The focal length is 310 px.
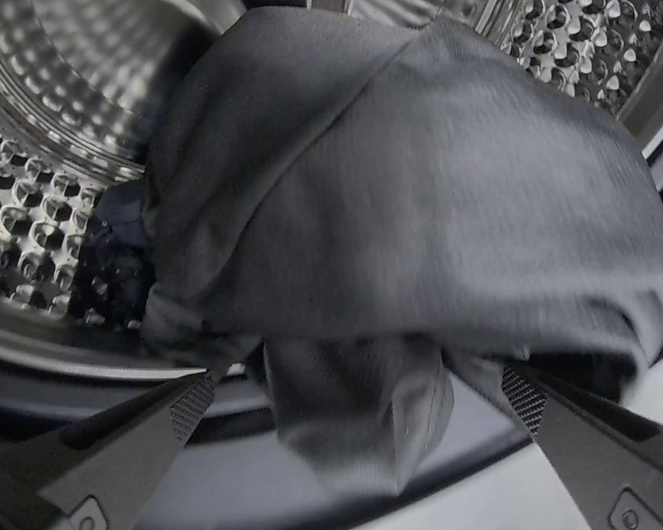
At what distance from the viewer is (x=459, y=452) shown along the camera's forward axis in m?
0.115

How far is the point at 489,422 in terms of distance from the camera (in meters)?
0.120

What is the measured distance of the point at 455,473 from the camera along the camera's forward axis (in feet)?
0.358

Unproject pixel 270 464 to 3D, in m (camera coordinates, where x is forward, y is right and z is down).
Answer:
(0.107, -0.023, 0.076)

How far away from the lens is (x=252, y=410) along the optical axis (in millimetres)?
118

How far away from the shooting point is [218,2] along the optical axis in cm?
16.1

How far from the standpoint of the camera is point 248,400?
120 mm

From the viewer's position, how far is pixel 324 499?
103 millimetres

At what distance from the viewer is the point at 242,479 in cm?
10.1

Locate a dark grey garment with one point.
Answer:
(400, 180)

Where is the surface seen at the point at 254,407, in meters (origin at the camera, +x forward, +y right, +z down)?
(0.119, -0.031, 0.058)
